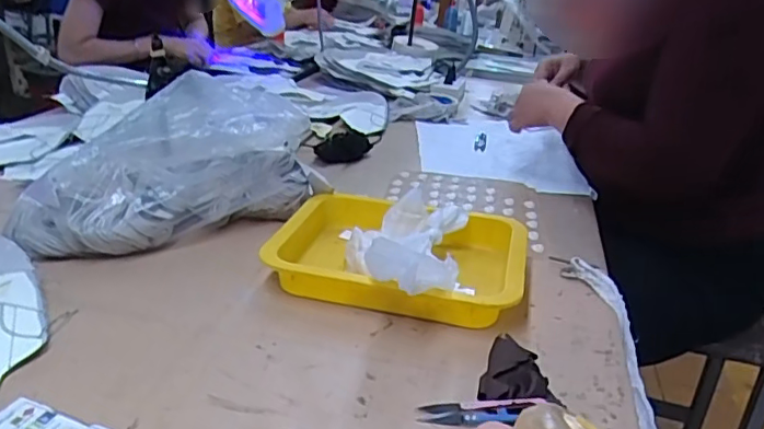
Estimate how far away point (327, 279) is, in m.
0.63
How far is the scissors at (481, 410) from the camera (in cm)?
46.6
